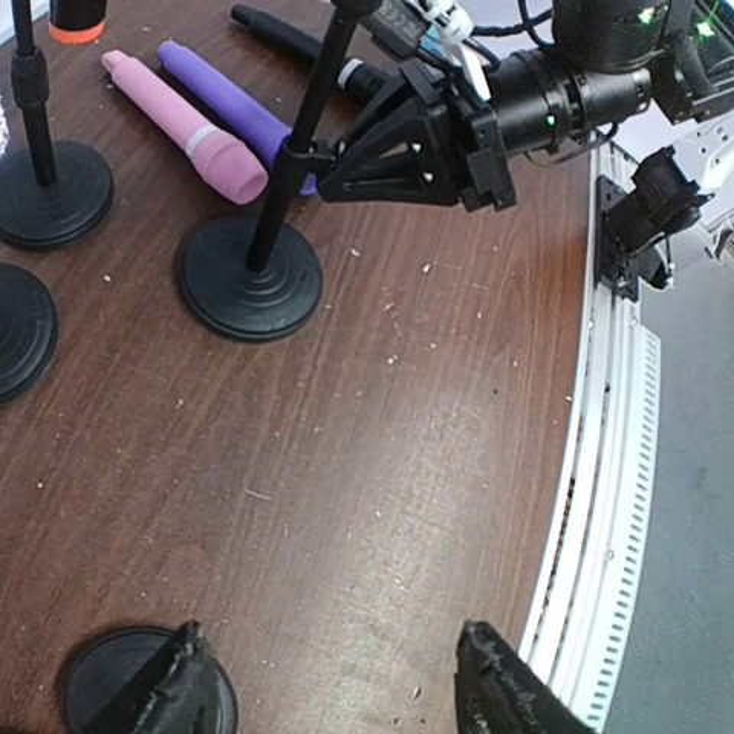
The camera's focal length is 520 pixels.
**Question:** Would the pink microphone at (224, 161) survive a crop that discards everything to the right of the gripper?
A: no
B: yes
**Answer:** B

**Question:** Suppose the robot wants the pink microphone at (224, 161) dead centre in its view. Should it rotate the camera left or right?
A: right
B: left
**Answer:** B

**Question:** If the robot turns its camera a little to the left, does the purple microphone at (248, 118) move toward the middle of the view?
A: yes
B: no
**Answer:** A

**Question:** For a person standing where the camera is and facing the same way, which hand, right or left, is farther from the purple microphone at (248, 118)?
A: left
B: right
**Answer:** B

